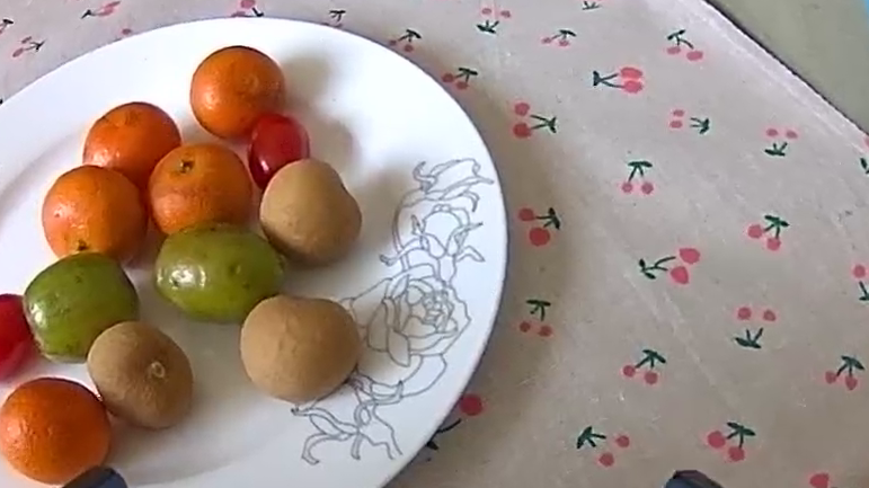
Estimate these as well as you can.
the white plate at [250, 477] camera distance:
198 millimetres.
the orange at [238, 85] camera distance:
253 millimetres.
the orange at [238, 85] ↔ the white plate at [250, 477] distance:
122 millimetres.
